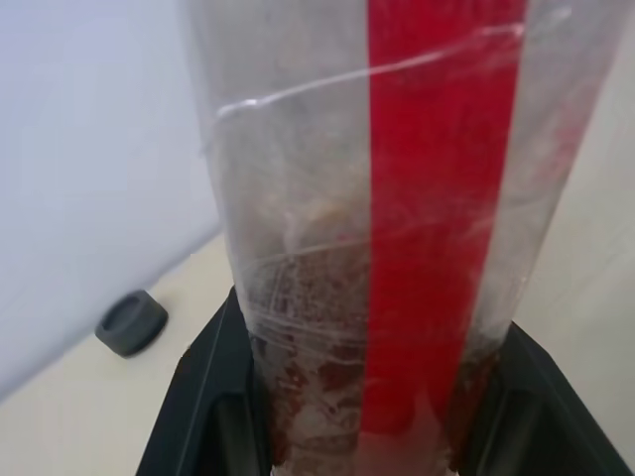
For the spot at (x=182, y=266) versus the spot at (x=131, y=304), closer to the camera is the spot at (x=131, y=304).
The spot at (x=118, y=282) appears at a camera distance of 44.6 cm.
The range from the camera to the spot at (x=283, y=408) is 6.3 cm.
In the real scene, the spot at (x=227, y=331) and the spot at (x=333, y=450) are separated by 2.6 cm, point to point.
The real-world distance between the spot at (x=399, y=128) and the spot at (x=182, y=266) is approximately 44.7 cm.
